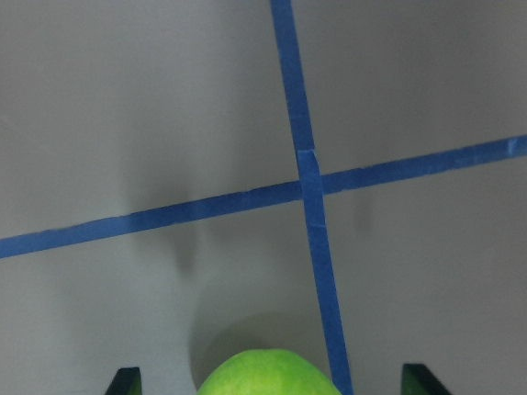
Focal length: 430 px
How far must you still advance to be level with the green apple? Give it in millimetres.
Answer:
17 millimeters
As viewed from the wrist camera, by how much is the green apple above or below the gripper's line? Give it in millimetres.
Answer:
down: 17 millimeters
